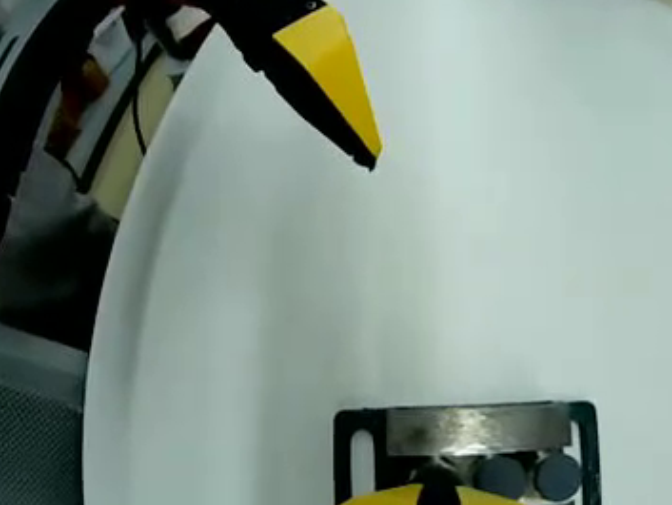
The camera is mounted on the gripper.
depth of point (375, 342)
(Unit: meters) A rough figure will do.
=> ~0.21 m
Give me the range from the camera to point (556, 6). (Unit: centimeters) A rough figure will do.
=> ~33 cm
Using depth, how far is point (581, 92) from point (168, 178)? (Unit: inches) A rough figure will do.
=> ~13 in
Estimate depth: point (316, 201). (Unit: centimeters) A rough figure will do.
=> ~26 cm
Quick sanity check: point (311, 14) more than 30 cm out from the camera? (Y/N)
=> N
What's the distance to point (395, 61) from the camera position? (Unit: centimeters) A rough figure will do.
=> ~31 cm
